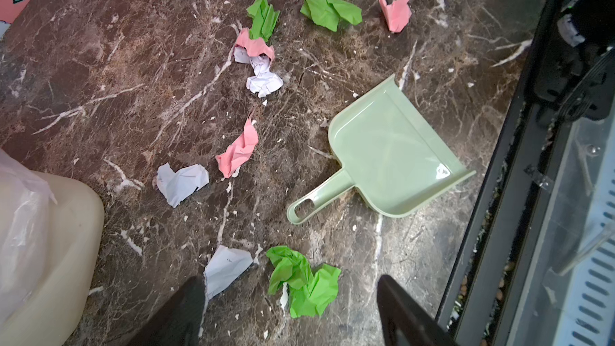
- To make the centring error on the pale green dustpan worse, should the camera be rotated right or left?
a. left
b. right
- a. left
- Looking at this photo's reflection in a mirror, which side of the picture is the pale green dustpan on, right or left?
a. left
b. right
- a. left
